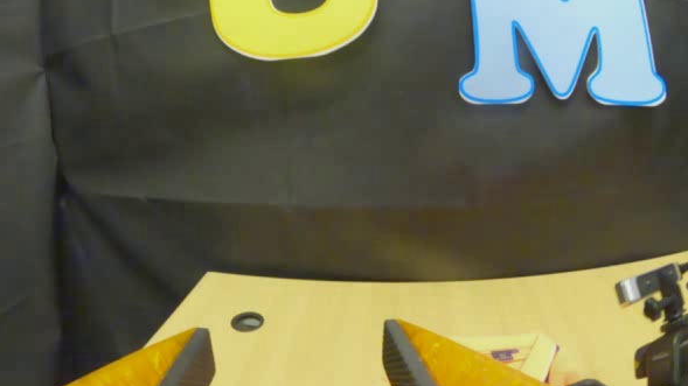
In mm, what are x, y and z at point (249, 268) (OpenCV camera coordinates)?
(-188, 178, 729)

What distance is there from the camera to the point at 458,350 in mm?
120

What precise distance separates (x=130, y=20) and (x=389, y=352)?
881mm

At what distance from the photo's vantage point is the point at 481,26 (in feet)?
1.777

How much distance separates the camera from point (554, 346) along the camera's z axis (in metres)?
0.468

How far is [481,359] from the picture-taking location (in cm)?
11.2

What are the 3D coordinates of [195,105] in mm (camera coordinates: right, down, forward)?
(-282, -189, 654)

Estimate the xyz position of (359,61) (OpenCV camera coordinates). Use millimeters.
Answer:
(30, -250, 593)

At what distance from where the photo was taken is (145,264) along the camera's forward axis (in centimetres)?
76.6

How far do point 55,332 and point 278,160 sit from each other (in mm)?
780

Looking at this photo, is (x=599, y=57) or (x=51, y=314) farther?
(x=51, y=314)

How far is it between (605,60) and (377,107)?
434mm

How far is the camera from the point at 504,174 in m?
0.607

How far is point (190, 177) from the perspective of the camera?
0.690 metres

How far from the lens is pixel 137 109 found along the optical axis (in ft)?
2.236

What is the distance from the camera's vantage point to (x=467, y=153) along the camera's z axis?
61.1 centimetres

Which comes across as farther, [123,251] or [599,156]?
[123,251]

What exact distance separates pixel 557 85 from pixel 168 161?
2.457 feet

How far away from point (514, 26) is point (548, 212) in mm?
376

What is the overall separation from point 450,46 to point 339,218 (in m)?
0.395

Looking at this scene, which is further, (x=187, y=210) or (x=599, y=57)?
(x=187, y=210)
